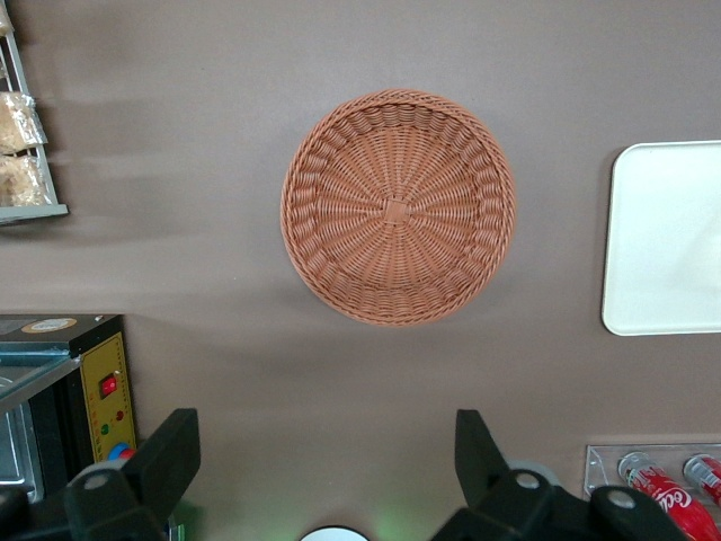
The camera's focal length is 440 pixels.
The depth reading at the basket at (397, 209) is 58.9 centimeters.
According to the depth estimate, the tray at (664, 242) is 60.1 centimeters from the camera.
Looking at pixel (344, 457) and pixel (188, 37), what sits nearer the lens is pixel (188, 37).
